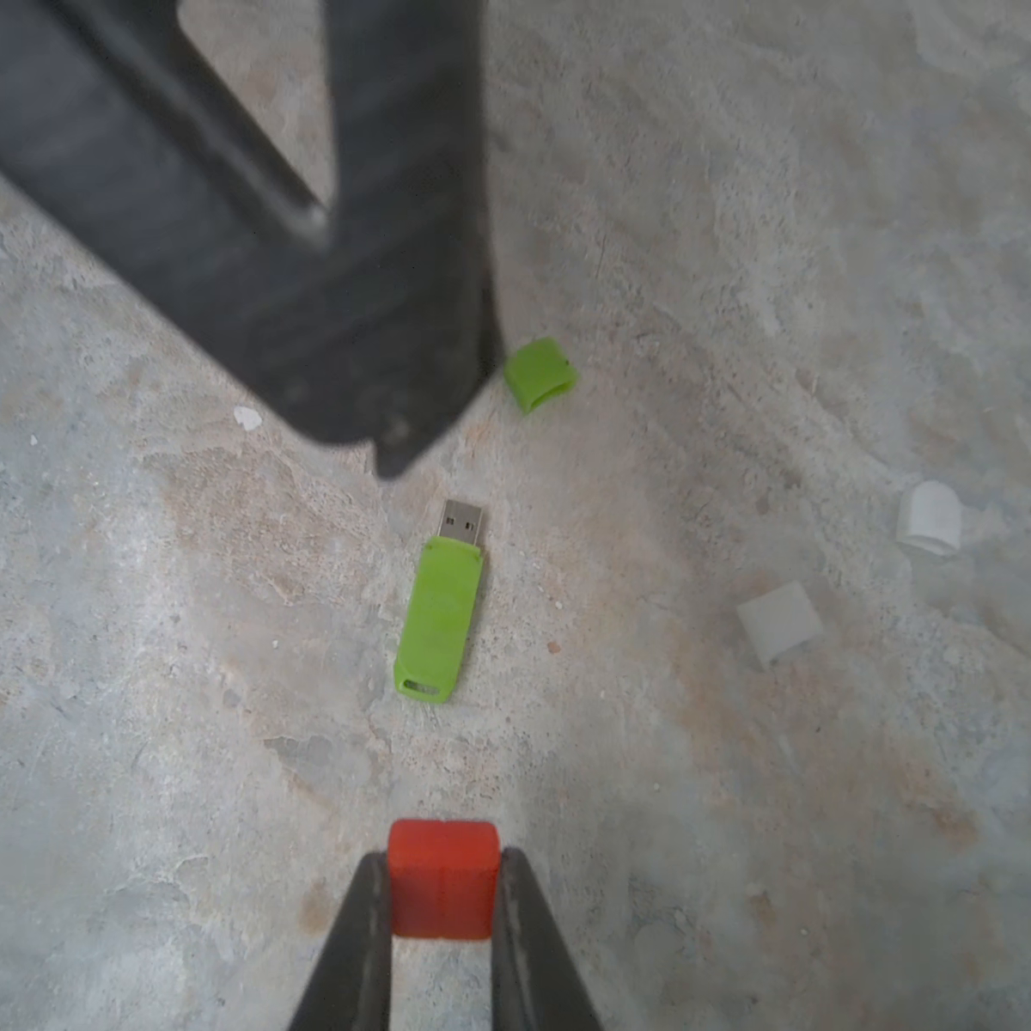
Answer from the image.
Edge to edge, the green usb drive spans 1.8 centimeters.
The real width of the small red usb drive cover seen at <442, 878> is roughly 1.5 centimeters.
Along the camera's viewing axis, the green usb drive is 16.9 centimeters out.
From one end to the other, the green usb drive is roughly 5.8 centimeters.
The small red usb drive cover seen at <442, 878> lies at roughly 8.3 centimeters from the camera.
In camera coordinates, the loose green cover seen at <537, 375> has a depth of 18.9 centimeters.
